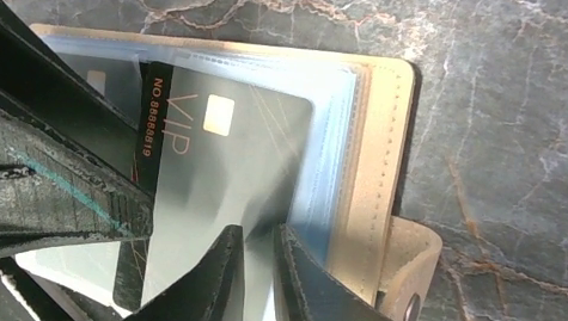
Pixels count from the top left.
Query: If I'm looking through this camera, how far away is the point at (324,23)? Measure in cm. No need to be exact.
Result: Around 15 centimetres.
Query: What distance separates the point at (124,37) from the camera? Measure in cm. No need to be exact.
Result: Roughly 19 centimetres from the viewpoint.
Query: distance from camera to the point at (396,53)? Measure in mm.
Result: It's 138 millimetres away.
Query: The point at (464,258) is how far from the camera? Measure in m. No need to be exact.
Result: About 0.13 metres from the camera.
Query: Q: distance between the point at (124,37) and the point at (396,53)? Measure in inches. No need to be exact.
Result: 4 inches or so.
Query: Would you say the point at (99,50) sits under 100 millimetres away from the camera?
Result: no
